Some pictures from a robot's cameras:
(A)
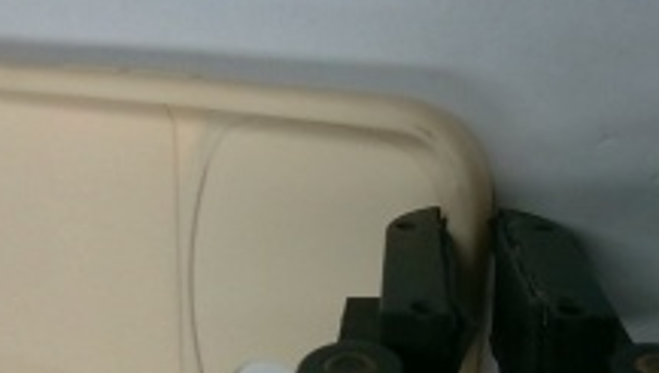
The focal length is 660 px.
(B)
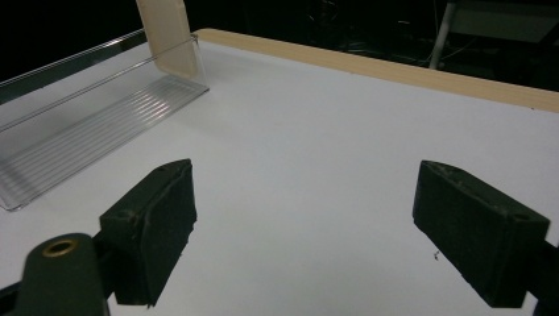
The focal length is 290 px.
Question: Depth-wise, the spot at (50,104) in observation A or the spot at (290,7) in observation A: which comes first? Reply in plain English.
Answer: Looks like the spot at (290,7) in observation A.

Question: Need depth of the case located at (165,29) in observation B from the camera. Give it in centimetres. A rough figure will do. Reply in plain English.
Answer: Estimated at 36 centimeters.

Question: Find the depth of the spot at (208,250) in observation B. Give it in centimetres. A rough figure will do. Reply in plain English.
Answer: That's 21 centimeters.

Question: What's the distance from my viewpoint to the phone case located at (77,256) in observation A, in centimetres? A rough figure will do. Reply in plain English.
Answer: 14 centimeters, roughly.

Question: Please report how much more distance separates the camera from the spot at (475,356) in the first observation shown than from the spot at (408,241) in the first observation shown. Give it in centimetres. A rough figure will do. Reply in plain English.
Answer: The spot at (475,356) in the first observation shown sits 2 centimeters further back.

